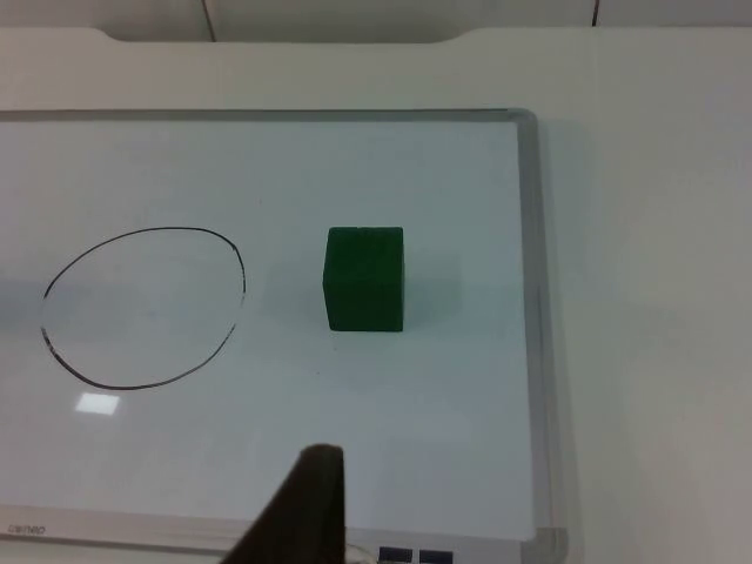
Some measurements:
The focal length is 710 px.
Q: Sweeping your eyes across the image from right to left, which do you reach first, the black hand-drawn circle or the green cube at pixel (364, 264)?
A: The green cube.
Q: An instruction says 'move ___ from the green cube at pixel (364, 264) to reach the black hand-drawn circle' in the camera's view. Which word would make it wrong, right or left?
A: Right.
